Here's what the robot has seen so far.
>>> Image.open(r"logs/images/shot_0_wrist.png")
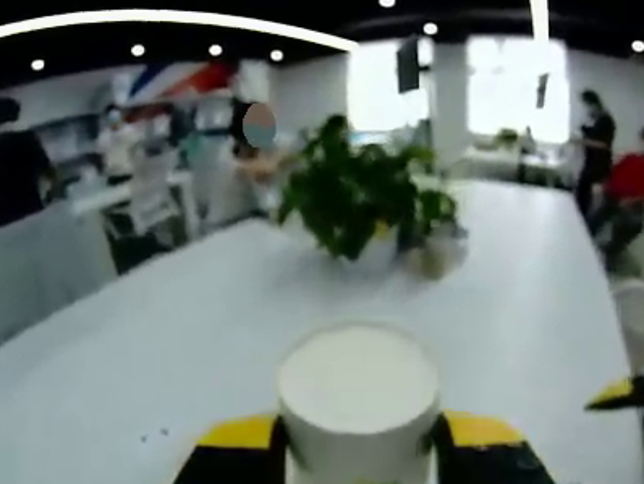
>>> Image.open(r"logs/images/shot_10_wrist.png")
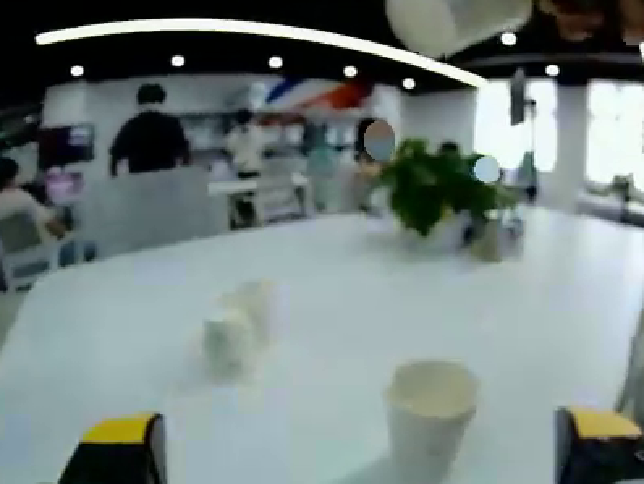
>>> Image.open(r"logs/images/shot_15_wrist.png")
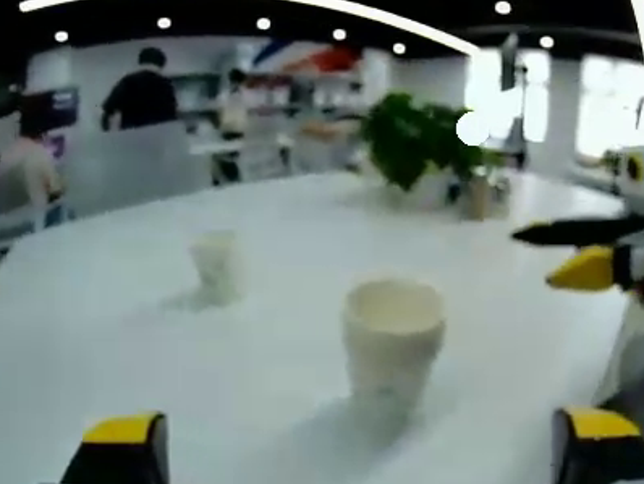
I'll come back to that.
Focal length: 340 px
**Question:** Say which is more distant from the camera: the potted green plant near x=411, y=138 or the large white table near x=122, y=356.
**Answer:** potted green plant

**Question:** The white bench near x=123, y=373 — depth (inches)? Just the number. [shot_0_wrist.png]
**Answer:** 19.4

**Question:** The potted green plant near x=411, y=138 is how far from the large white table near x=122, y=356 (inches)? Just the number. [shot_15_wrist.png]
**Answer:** 27.7

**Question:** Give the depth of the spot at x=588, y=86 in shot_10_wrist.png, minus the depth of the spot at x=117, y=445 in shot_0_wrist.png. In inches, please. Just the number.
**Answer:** 132.2

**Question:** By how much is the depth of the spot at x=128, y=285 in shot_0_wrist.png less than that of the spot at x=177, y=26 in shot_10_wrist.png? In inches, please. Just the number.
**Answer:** 79.4

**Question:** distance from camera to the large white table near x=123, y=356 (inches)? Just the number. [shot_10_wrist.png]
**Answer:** 17.3

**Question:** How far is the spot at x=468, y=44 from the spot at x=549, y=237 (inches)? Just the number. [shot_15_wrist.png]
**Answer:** 239.7

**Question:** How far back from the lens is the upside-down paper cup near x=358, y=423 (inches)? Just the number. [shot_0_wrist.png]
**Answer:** 3.2

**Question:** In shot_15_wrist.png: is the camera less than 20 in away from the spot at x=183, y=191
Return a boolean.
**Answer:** False

